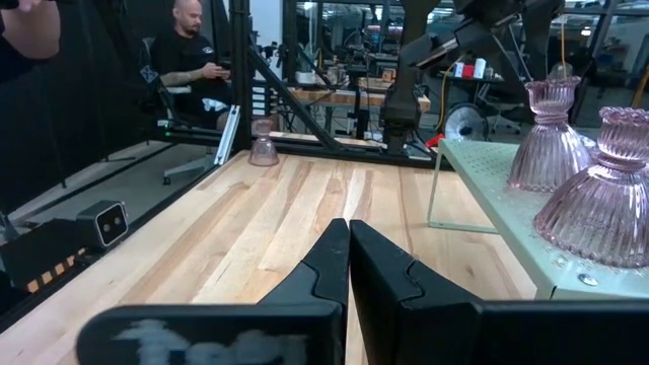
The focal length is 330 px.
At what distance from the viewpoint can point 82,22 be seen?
2422 millimetres

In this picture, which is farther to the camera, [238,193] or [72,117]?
[72,117]

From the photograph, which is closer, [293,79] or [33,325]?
[33,325]

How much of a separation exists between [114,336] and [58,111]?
296.2 centimetres

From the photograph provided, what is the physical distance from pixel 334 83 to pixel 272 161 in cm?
128.2

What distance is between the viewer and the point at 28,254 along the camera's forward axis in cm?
161.7

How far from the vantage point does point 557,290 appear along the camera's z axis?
182 millimetres

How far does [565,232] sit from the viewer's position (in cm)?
22.0

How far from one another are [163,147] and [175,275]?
3.29 metres

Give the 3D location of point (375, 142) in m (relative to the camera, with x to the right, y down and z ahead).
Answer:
(0.134, -0.096, 0.836)

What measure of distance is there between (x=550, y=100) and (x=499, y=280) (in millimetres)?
219

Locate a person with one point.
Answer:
(193, 46)

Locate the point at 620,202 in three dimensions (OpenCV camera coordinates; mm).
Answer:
(183, 14, 201)

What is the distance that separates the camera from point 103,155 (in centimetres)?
281.9

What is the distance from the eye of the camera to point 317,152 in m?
0.76

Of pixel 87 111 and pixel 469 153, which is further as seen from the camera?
pixel 87 111

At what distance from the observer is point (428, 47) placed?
342 mm

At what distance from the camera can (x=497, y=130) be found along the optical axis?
4153 mm
